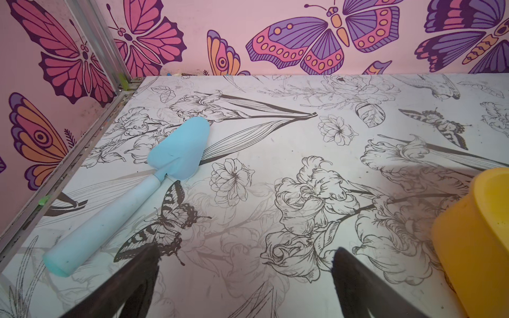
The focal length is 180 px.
> Depth of the pale-blue scoop near [153, 175] from the viewer?
205 mm
> Tell me whether the pale-blue scoop near [153, 175] is left or right of the end effector.
Left
